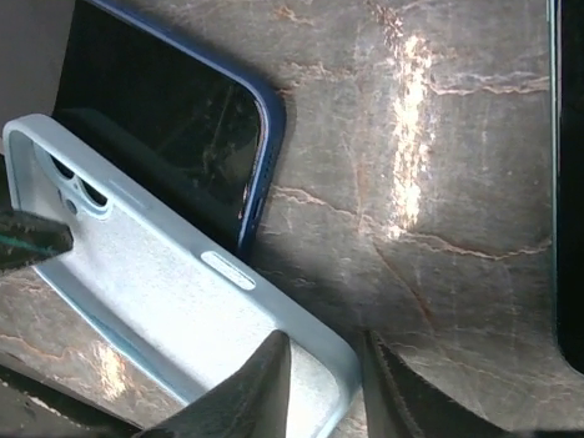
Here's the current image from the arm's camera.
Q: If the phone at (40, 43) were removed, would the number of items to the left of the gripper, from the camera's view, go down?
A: yes
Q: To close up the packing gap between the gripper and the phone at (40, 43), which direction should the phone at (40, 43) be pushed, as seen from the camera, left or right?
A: right
